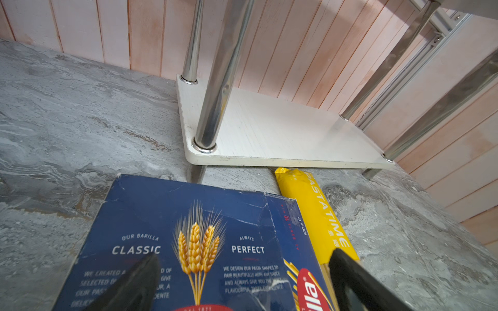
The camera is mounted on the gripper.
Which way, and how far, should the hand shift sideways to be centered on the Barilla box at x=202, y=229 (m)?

0.033 m left

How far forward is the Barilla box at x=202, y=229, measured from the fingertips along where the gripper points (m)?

0.036 m

